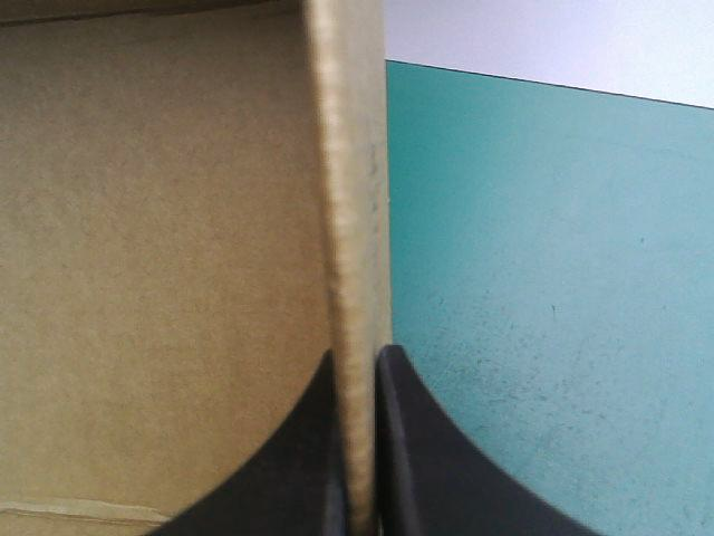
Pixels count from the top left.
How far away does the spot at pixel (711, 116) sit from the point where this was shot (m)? Approx. 0.470m.
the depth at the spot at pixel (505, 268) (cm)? Approx. 45.2cm.
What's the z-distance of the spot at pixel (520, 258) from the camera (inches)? Approx. 17.9in.
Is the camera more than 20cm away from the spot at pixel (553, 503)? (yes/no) Yes.
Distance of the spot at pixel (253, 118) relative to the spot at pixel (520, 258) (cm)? Approx. 33.4cm.
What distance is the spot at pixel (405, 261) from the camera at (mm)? Approx. 477mm.
